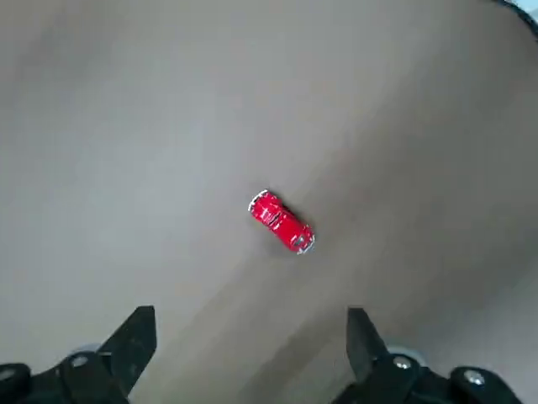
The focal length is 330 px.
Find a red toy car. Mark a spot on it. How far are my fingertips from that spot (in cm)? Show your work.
Where the fingertips would meet: at (253, 312), depth ≈ 15.6 cm
Red toy car: at (266, 206), depth ≈ 49.9 cm
Ahead = object depth - fingertip depth = 49.9 - 15.6 = 34.3 cm
Right of the fingertips ≈ 0.2 cm
Down from the fingertips ≈ -5.1 cm
Distance = sqrt(ahead^2 + right^2 + down^2) = sqrt(34.3^2 + 0.2^2 + (-5.1)^2) = 34.7 cm
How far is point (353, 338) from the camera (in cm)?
12.7
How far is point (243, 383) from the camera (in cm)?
57.7
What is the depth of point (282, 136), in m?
0.502
